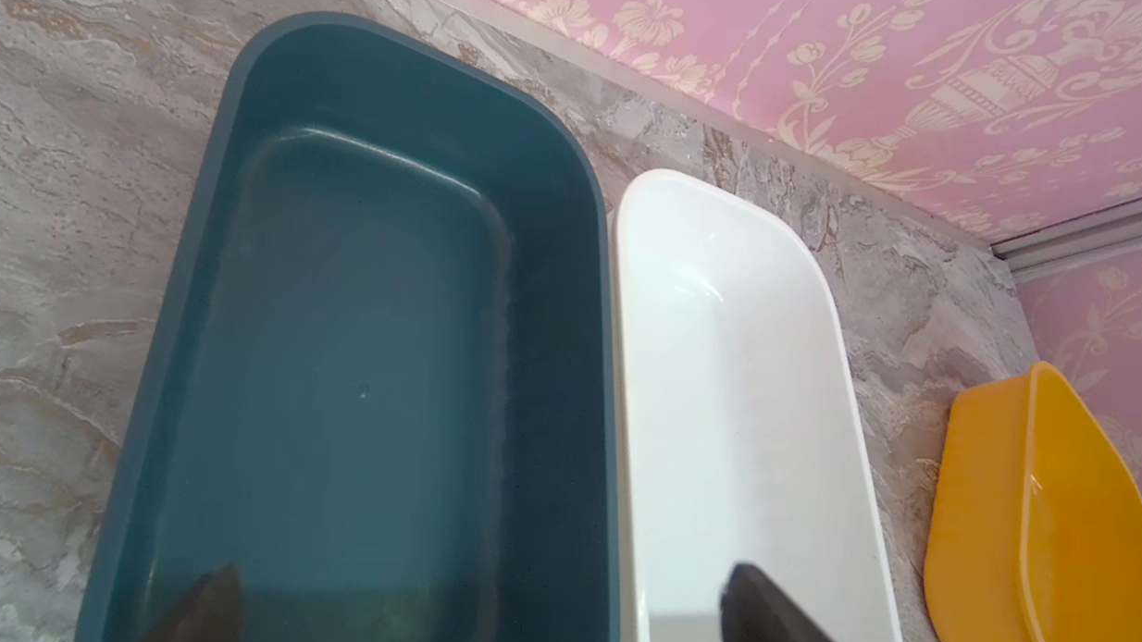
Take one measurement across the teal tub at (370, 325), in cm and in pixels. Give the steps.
Physical span ≈ 15.9 cm
Edges: (143, 376), (616, 500)
Span in pixels = √((616 - 143)² + (500 - 376)²) = 489 px
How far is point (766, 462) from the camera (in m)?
0.347
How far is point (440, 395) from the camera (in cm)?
27.8
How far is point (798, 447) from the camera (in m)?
0.335
